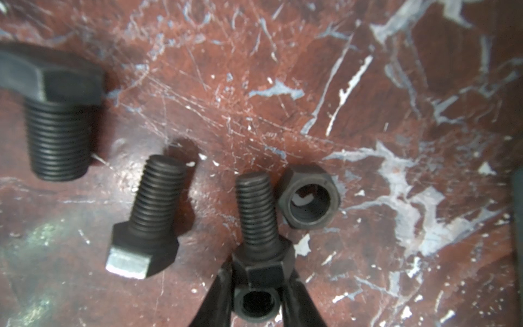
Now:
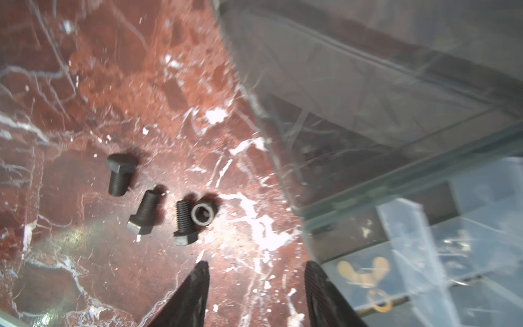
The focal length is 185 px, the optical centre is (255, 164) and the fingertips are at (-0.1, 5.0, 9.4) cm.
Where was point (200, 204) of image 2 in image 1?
[306, 179]
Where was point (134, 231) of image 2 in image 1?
[135, 270]
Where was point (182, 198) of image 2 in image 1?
[241, 170]
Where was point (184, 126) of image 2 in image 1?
out of view
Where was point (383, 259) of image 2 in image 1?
out of view
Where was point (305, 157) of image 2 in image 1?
out of view
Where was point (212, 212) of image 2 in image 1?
[336, 196]
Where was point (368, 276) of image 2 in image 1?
out of view
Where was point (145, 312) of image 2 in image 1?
out of view
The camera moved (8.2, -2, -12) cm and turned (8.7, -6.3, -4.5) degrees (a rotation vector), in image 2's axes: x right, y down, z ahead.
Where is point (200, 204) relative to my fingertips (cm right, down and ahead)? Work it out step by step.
In image 1: (306, 179)
Lens distortion: small
With the camera's turn undone = (306, 179) rotated by (-8.7, 6.3, 4.5) degrees = (328, 214)
Shift in x = 328 - 200 = 128 px
Pixels from centre = 328 - 255 = 73 px
Depth = (focal length * move right - pixels from centre * move ahead) / shift = (185 * 8.2 - 73 * (-12)) / 128 = (1517 - (-876)) / 128 = 2393 / 128 = 18.7 cm
Right of the camera: about -5.6 cm
Down from the camera: about 3.8 cm
From the fingertips = (right, down, depth) - fingertips = (-5.6, 3.8, 18.7) - (-0.1, 5.0, 9.4) = (-5.5, -1.2, 9.3) cm
Would the fingertips close on that exact spot? no
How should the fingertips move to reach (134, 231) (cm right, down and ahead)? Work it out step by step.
In image 1: (135, 270)
Lens distortion: small
With the camera's turn undone = (135, 270) rotated by (-8.7, 6.3, 4.5) degrees = (143, 292)
Shift in y = 292 - 231 = 61 px
Pixels from centre = 292 - 164 = 128 px
Depth = (focal length * move down - pixels from centre * move ahead) / shift = (185 * (-2) - 128 * (-12)) / 61 = (-370 - (-1536)) / 61 = 1166 / 61 = 19.1 cm
Right of the camera: about -12.4 cm
Down from the camera: about 6.5 cm
From the fingertips = (right, down, depth) - fingertips = (-12.4, 6.5, 19.1) - (-0.1, 5.0, 9.4) = (-12.3, 1.5, 9.7) cm
Would the fingertips close on that exact spot? no
